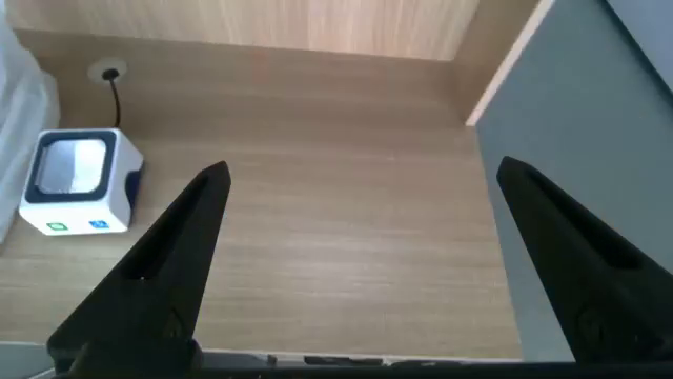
How far into the scene is point (x=37, y=232), counting from the camera, in cm? A rough figure will do. -> 46 centimeters
